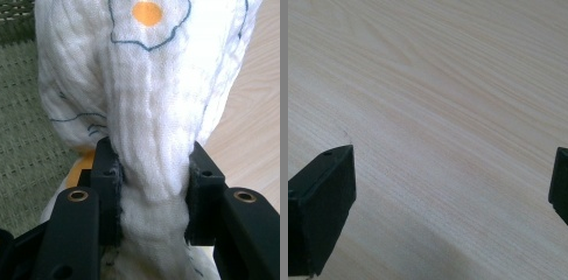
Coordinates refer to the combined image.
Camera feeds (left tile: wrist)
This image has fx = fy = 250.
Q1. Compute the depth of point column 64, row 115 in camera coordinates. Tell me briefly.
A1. Along the camera's viewing axis, point column 64, row 115 is 0.11m out.

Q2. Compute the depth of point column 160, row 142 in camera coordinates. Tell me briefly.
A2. Along the camera's viewing axis, point column 160, row 142 is 0.08m out.

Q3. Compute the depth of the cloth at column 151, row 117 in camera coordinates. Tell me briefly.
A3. Along the camera's viewing axis, the cloth at column 151, row 117 is 0.08m out.

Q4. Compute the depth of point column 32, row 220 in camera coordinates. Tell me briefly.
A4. Along the camera's viewing axis, point column 32, row 220 is 0.27m out.

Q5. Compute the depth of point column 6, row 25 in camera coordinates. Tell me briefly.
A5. Along the camera's viewing axis, point column 6, row 25 is 0.32m out.

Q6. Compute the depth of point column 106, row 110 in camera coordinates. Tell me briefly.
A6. Along the camera's viewing axis, point column 106, row 110 is 0.10m out.

